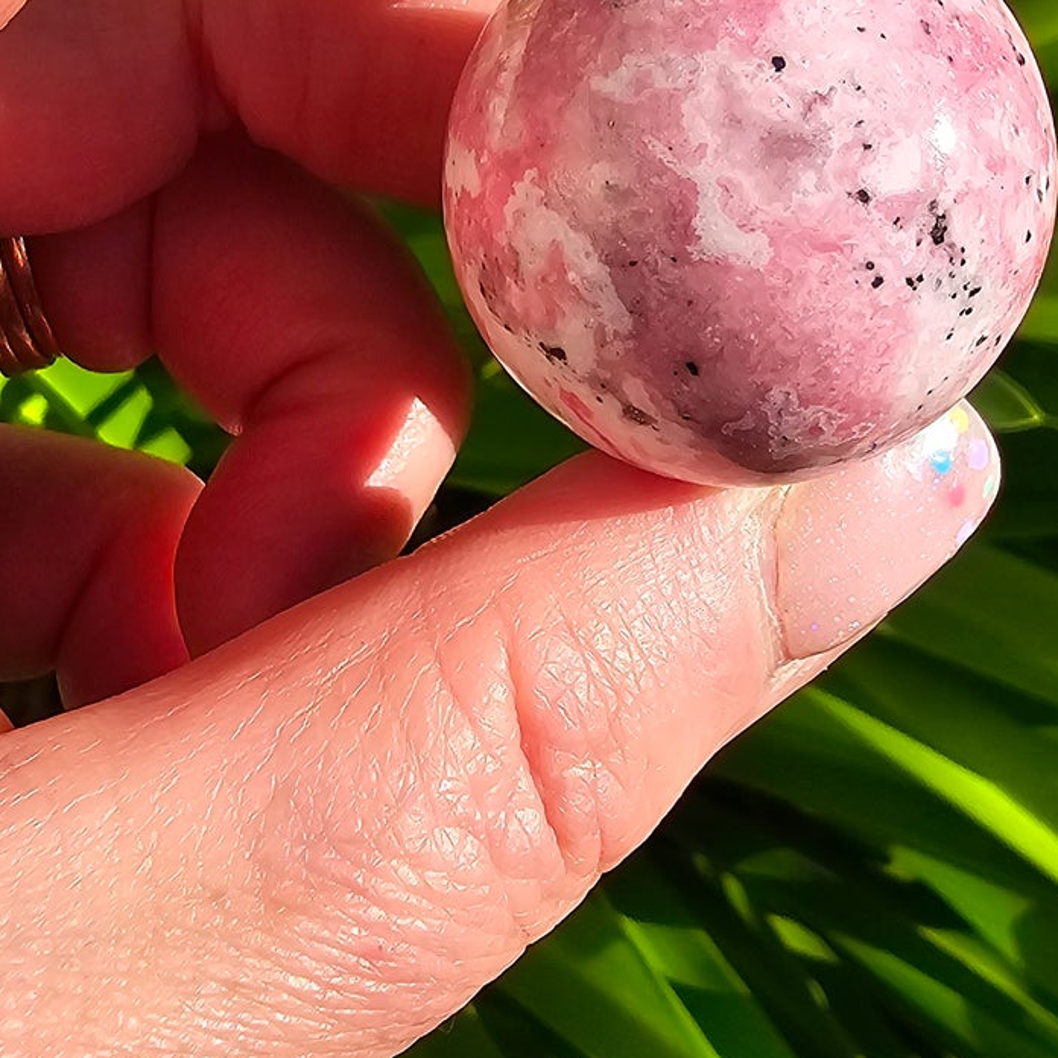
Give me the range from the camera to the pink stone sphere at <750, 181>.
0.166 m.

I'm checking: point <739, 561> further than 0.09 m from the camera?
Yes.

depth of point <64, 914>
0.164 m.

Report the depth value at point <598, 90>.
0.169 m.

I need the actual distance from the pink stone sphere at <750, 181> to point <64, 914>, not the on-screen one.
0.065 m.

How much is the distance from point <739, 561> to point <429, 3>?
0.067 m.

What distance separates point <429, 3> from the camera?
0.227 m.

